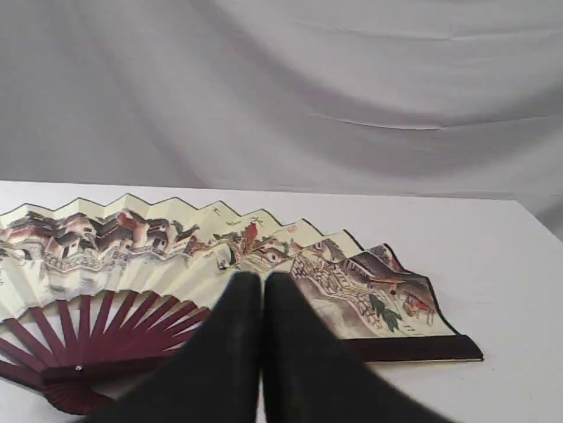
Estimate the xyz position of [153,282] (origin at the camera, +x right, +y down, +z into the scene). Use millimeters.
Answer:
(-116, 64, 487)

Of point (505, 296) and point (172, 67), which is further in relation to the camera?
point (172, 67)

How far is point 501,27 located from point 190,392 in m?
1.379

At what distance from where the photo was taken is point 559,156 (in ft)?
4.507

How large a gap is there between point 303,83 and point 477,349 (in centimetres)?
97.8

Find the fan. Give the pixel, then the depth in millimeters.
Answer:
[115,258], 523 millimeters

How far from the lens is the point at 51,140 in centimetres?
139.5

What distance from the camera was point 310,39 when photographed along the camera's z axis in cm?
127.5

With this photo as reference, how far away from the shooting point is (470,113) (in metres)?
1.342

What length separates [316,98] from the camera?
1.335m

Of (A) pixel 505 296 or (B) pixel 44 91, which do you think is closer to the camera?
(A) pixel 505 296

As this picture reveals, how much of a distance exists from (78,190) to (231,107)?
0.733m

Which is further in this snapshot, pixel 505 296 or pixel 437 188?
pixel 437 188

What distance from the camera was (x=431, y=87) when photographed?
4.334ft

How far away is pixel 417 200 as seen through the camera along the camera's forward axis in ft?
2.289

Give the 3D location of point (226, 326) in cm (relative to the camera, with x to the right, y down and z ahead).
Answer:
(-0.9, 1.9, 9.0)

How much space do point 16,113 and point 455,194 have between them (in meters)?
1.174

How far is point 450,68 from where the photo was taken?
1.300 m
